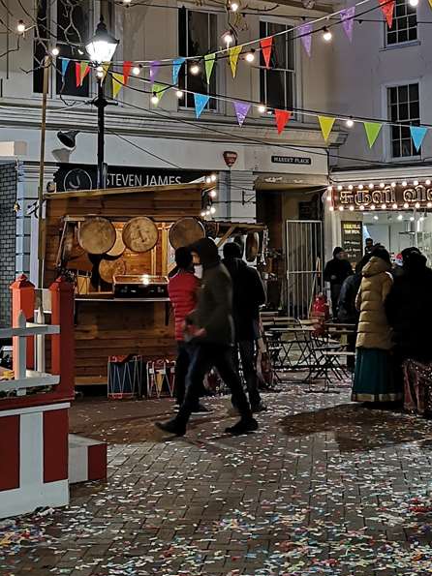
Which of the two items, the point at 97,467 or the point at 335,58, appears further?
the point at 335,58

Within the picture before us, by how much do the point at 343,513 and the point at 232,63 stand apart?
13.4 metres

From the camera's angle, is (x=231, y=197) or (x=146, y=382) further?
(x=231, y=197)

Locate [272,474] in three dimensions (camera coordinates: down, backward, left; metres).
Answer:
(1.45, -7.94, -0.46)

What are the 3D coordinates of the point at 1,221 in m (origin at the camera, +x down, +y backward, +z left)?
(-1.42, -20.40, 4.47)

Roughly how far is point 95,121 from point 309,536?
1553 centimetres

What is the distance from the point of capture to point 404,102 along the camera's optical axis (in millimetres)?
24700

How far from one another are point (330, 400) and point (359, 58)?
49.4 feet

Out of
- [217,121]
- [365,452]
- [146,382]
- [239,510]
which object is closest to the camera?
[239,510]

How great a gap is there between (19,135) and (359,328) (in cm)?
1099

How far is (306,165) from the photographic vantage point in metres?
24.1

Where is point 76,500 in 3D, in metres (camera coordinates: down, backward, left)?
(1.48, -7.22, 0.98)

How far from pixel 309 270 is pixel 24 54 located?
9.46 meters

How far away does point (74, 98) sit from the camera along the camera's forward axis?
67.7ft

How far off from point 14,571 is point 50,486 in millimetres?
1323

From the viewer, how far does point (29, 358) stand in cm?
1279

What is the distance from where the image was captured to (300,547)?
597 centimetres

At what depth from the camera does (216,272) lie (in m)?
9.57

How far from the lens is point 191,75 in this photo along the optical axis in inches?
879

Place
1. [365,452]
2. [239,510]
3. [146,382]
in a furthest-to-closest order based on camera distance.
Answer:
[146,382] > [365,452] > [239,510]

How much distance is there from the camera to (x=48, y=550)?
6.05m

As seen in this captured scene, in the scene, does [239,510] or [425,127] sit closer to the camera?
[239,510]

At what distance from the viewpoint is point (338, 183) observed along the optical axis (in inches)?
967
